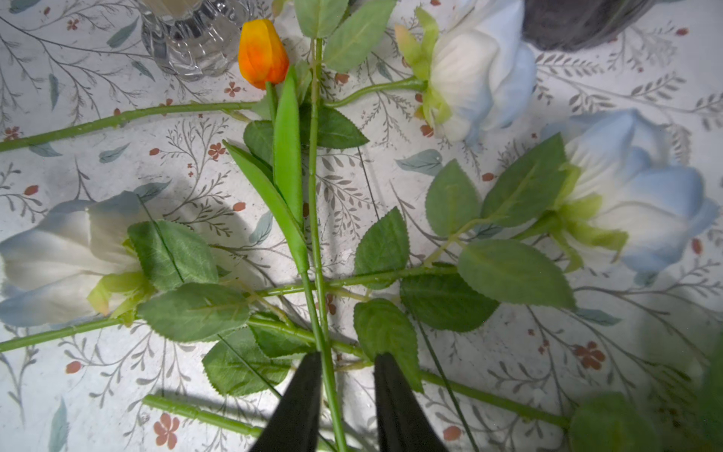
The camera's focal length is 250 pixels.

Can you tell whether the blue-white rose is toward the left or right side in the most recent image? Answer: right
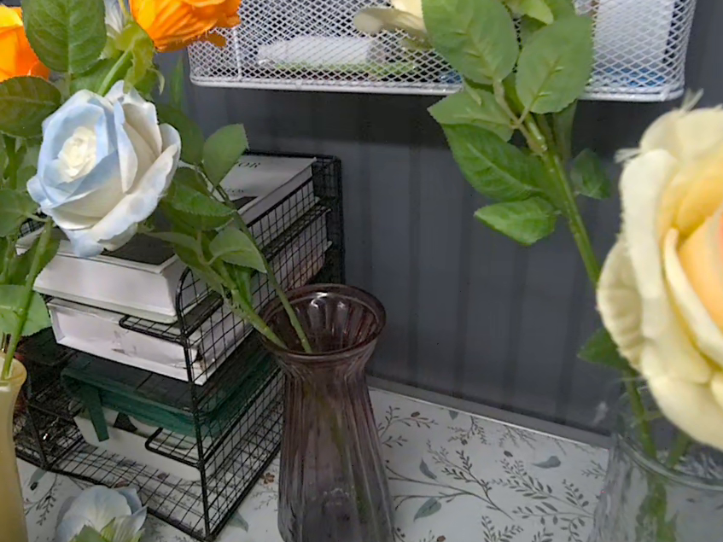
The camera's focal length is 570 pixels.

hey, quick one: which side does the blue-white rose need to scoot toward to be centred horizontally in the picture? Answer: right
